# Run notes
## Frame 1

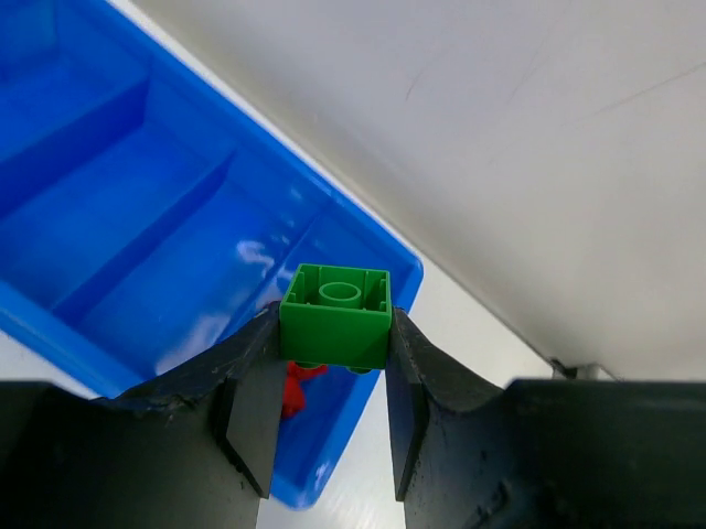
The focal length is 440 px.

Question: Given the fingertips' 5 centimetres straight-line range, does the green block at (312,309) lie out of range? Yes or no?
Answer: No.

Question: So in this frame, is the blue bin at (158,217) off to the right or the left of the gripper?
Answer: left

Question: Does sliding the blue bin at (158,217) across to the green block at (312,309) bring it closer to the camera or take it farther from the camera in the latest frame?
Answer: closer

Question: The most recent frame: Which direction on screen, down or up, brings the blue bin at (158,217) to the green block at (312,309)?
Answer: down

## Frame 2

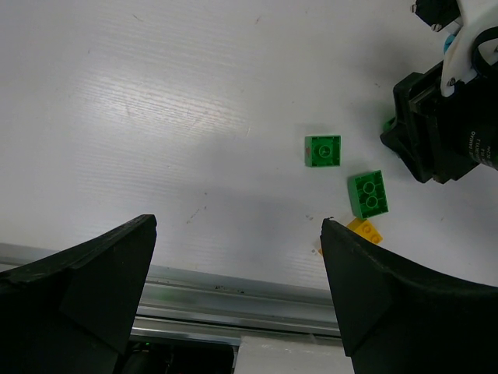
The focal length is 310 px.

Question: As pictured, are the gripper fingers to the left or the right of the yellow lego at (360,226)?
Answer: left

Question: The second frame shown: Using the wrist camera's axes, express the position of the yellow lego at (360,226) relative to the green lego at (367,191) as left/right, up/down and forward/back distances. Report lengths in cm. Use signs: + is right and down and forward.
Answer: [-0.5, 3.8, 0.6]

